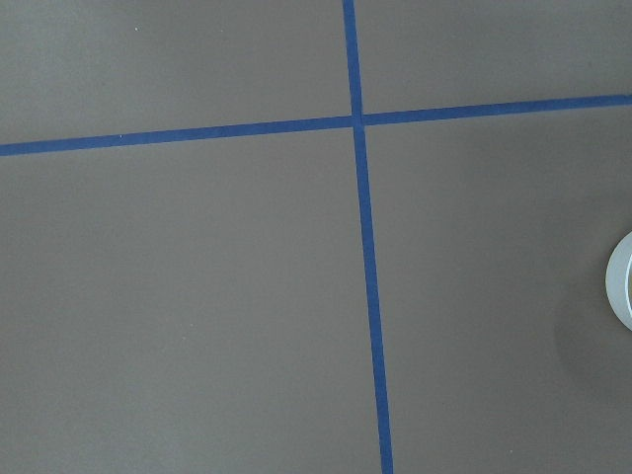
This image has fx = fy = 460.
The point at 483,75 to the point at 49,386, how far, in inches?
18.0 in
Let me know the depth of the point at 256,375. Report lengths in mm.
391 mm
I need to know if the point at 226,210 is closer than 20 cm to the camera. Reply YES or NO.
NO
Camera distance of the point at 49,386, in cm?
39.2 cm
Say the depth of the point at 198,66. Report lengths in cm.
39.7 cm
